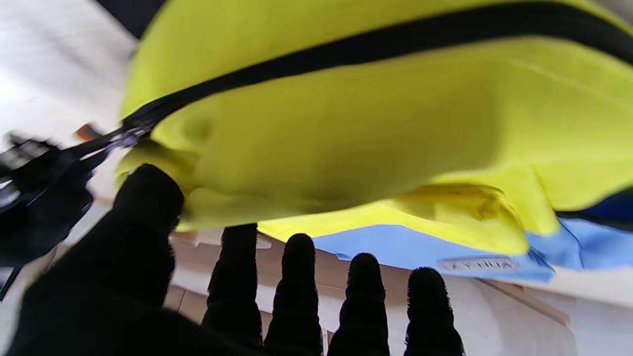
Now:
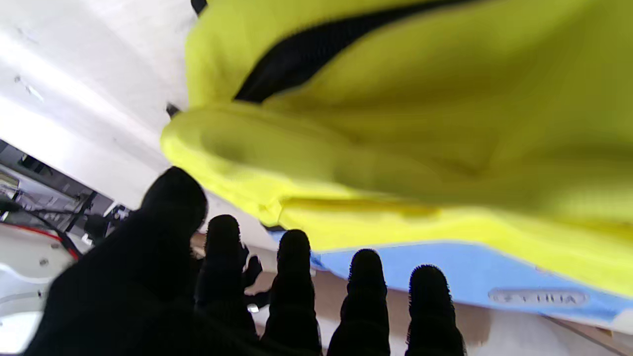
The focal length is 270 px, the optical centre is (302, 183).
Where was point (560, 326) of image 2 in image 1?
[486, 284]
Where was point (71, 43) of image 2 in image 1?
out of view
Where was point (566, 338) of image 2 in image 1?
[491, 295]
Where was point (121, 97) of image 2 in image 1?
[30, 45]
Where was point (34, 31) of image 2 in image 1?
out of view
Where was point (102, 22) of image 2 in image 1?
out of view
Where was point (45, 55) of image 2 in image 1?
out of view
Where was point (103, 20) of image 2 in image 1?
out of view
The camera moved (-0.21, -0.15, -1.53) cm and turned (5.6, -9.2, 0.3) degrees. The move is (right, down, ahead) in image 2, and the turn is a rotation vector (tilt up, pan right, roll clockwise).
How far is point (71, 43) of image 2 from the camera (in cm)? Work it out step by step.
In image 1: out of view, so can't triangulate
Depth ≈ 23.9 cm
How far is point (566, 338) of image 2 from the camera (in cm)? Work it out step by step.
In image 1: (491, 295)
Lens distortion: too large to triangulate
Depth ≈ 44.4 cm
